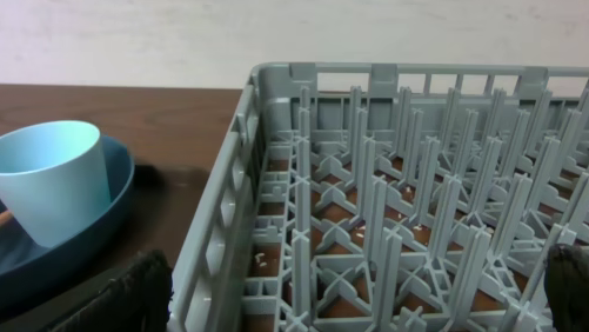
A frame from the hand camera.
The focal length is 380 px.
Is my hand over to the left of the light blue cup?
No

The blue plate seen at (21,266) to the left of the fingertips?
Yes

Compared to the light blue cup, is the blue plate seen at (21,266) down or up on screen?
Down

